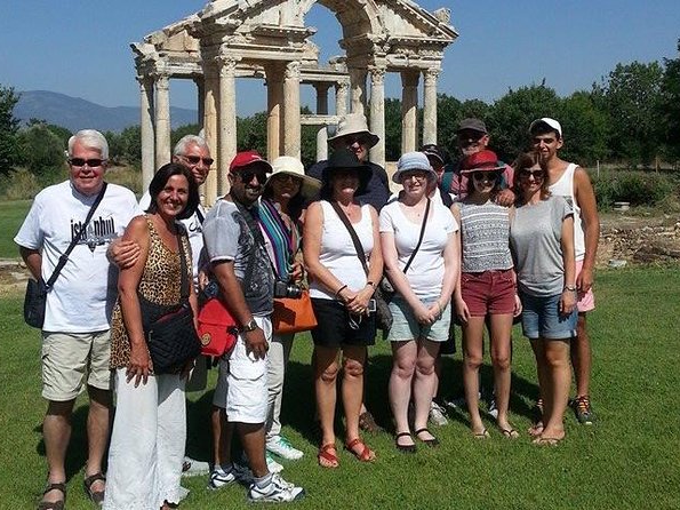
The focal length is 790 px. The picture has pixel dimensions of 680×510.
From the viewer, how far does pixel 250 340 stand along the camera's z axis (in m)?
5.13

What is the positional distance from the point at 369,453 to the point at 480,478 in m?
0.86

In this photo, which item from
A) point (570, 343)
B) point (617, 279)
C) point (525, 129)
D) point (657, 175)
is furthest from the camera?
point (525, 129)

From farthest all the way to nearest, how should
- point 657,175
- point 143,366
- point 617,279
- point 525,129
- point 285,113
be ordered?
point 525,129
point 657,175
point 285,113
point 617,279
point 143,366

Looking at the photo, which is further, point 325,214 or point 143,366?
point 325,214

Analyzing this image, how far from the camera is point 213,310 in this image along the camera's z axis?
515 cm

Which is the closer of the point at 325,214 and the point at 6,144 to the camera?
the point at 325,214

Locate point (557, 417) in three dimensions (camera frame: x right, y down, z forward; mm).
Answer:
(1717, 1288, 6251)

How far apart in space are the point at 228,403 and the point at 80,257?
134 centimetres

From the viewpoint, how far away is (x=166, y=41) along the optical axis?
95.4 ft

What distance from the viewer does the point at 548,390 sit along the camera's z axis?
21.0ft

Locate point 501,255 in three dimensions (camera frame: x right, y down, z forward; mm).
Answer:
(1261, 4, 6181)

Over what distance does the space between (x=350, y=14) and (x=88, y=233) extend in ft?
72.2

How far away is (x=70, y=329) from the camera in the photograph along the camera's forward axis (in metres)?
5.06

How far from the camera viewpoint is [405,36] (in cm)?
2592

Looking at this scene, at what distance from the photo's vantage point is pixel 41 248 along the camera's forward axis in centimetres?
522

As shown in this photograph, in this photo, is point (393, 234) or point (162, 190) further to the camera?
point (393, 234)

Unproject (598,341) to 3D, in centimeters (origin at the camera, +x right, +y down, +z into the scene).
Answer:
(298, 99, 912)

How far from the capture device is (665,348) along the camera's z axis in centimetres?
865

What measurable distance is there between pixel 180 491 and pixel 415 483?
161cm

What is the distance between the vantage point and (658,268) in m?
15.3

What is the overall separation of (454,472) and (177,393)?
6.78ft

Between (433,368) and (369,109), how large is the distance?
22.5 metres
